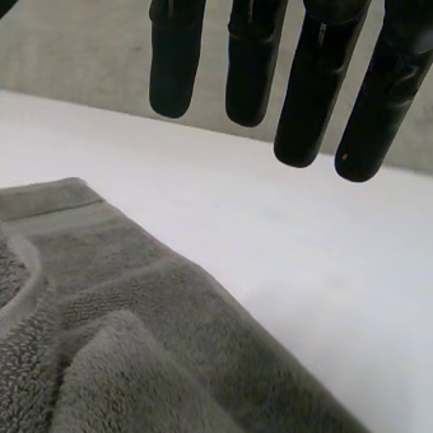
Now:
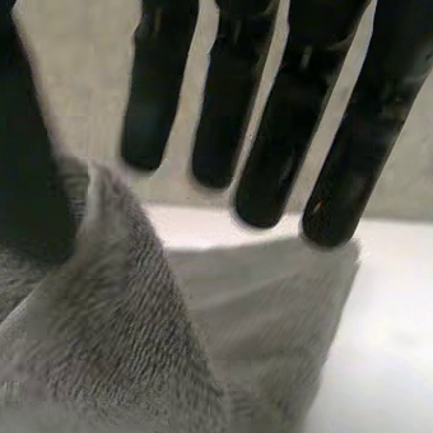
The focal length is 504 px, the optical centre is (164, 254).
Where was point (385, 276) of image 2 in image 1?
[347, 222]
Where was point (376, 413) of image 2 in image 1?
[299, 341]
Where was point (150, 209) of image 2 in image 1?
[152, 126]
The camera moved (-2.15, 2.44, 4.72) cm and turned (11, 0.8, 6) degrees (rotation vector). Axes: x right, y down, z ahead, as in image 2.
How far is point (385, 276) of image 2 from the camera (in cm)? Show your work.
In image 1: (347, 222)
Lens distortion: small
Corrected for the turn = (347, 222) rotated by (-11, -0.8, -6) degrees = (340, 300)
Disparity in x = 340 - 385 = -45 px
Pixels from centre = 340 - 164 = 176 px
Depth = (focal length * move right - pixels from centre * move ahead) / disparity = (504 * (-2.15) - 176 * 4.72) / (-45) = (-1083.6 - 830.72) / (-45) = -1914.32 / (-45) = 42.5 cm
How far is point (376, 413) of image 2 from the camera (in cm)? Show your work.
In image 1: (299, 341)
Lens distortion: small
Corrected for the turn = (299, 341) rotated by (-11, -0.8, -6) degrees = (312, 429)
Disparity in x = 312 - 376 = -64 px
Pixels from centre = 312 - 164 = 148 px
Depth = (focal length * move right - pixels from centre * move ahead) / disparity = (504 * (-2.15) - 148 * 4.72) / (-64) = (-1083.6 - 698.56) / (-64) = -1782.16 / (-64) = 27.8 cm
